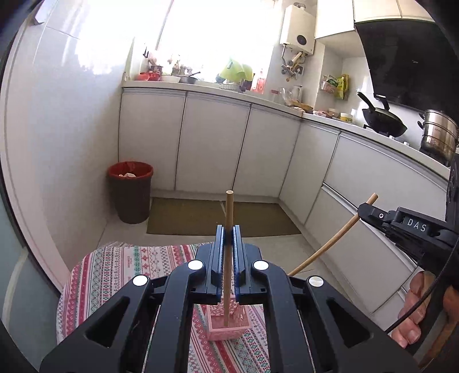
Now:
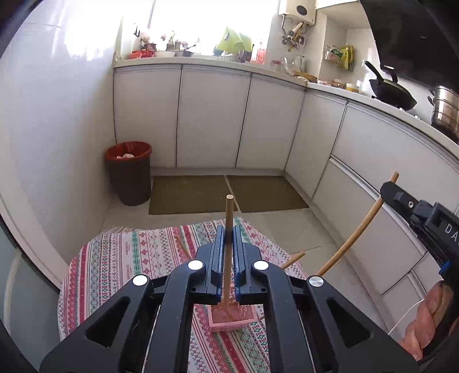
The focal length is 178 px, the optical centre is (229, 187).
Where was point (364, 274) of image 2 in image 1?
[355, 294]
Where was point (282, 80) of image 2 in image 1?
[279, 110]
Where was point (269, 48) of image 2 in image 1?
[269, 77]
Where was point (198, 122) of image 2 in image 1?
[198, 148]
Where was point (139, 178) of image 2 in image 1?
[139, 198]
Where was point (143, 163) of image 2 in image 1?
[143, 183]
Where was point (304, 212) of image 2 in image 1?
[296, 237]
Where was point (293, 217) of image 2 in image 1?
[286, 242]
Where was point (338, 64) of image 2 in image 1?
[333, 94]
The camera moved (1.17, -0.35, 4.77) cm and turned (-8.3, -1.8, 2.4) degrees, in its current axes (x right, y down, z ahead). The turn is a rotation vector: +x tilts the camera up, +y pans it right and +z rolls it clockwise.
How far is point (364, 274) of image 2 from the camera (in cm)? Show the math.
Same point in image 1: (355, 294)
Lens distortion: too large to triangulate
Estimated depth ~ 60.3 cm
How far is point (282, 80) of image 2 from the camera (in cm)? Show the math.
Same point in image 1: (279, 110)
Lens distortion: too large to triangulate
Estimated depth ~ 92.9 cm
